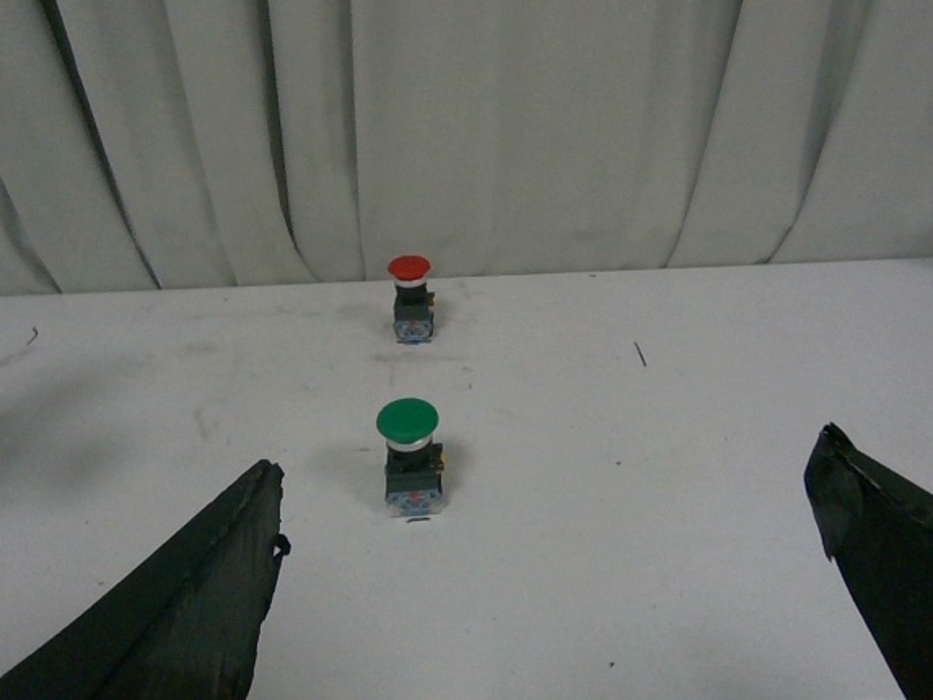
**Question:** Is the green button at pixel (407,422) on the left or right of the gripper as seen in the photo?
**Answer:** left

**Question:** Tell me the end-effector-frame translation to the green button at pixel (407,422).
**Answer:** left 4.6 cm, down 18.3 cm, forward 23.3 cm

